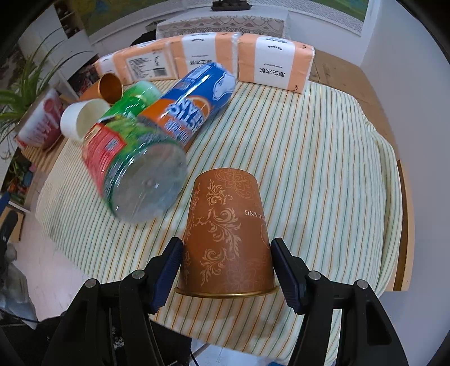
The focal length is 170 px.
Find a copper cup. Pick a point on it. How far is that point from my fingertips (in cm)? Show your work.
Where the fingertips would meet: at (227, 242), depth ≈ 12.9 cm
Copper cup: at (227, 260), depth ≈ 8.8 cm
Forward = object depth - fingertip depth = 8.8 - 12.9 = -4.1 cm
Right of the fingertips ≈ 0.0 cm
Down from the fingertips ≈ -0.2 cm
Straight-line distance = sqrt(forward^2 + right^2 + down^2) = sqrt((-4.1)^2 + 0.0^2 + (-0.2)^2) = 4.1 cm
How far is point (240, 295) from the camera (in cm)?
7.8
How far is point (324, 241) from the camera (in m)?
0.151
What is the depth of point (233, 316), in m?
0.135
